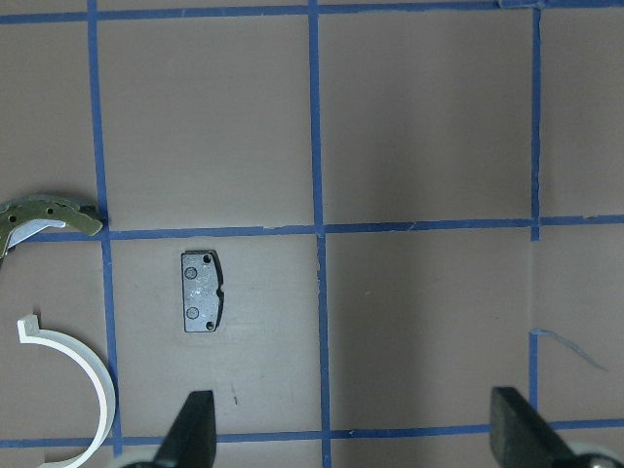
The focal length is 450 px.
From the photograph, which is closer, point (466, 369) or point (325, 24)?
point (325, 24)

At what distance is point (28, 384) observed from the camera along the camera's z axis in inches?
20.25

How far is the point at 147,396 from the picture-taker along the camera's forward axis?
0.52 metres

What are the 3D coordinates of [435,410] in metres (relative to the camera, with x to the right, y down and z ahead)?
(0.138, 0.206, 0.522)

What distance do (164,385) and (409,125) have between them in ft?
1.32

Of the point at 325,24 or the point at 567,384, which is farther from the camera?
the point at 567,384

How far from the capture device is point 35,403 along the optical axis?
0.52 m

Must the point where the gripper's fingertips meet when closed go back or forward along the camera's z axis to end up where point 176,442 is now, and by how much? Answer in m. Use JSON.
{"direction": "back", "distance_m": 0.046}

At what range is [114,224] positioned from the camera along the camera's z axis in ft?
1.65

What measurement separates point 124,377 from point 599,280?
55.4 centimetres

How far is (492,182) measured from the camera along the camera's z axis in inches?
19.80

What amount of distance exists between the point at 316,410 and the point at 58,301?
31.7 cm

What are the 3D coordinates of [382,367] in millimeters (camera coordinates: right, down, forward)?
(76, 154, 518)

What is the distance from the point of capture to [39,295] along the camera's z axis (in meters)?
0.51

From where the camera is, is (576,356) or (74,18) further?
(576,356)

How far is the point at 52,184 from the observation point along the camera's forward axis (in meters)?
0.50

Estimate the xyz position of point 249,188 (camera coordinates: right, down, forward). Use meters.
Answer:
(-0.075, -0.049, 0.500)

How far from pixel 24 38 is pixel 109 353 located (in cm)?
35.8

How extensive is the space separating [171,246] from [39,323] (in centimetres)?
17.5

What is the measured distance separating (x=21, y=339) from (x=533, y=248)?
22.77 inches

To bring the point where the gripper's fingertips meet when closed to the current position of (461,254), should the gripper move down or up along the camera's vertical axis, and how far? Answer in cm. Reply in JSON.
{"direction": "up", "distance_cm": 3.4}

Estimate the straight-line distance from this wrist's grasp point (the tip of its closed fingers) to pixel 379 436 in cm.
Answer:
40.9

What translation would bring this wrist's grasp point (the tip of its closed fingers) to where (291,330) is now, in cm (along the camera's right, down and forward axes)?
(-4.1, 5.2, 35.3)

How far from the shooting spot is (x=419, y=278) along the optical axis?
0.51 meters

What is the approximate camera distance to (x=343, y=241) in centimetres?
50.6
